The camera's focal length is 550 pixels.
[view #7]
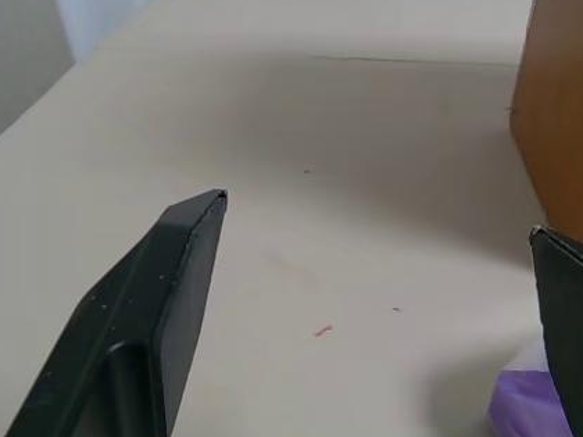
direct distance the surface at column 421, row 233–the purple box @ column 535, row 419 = 12cm
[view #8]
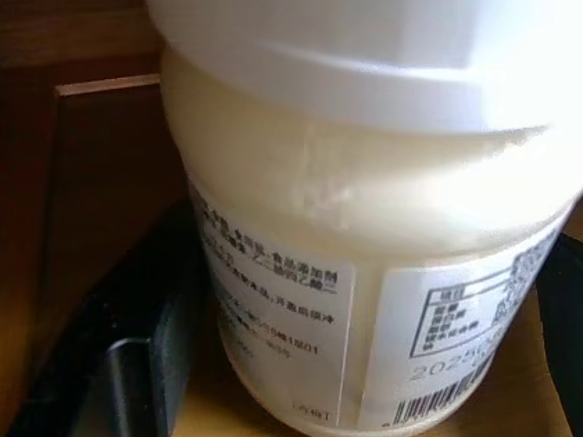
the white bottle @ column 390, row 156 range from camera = 5cm
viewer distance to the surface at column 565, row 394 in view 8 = 9cm
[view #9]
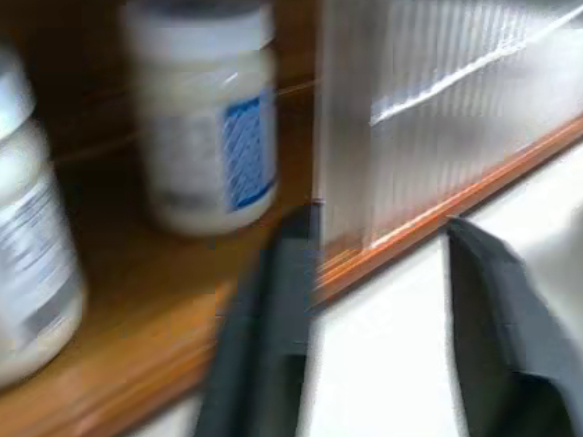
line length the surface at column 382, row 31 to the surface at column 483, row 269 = 10cm
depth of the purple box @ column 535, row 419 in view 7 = 15cm
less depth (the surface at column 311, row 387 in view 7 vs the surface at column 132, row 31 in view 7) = The surface at column 311, row 387 in view 7
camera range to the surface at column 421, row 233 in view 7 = 26cm
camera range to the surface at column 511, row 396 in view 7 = 15cm
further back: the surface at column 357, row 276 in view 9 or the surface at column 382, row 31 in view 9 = The surface at column 357, row 276 in view 9
